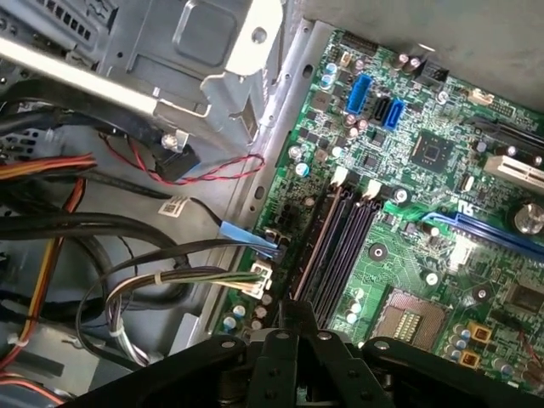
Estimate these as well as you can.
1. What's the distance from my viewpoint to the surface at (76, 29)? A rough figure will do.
Roughly 18 centimeters.
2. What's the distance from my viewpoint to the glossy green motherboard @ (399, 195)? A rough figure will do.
Roughly 21 centimeters.
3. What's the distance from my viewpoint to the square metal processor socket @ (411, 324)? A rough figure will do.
Roughly 22 centimeters.
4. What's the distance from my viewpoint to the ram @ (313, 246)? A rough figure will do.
Roughly 20 centimeters.
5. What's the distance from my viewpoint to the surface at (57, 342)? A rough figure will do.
Roughly 17 centimeters.
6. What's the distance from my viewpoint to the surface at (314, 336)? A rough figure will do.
Roughly 12 centimeters.
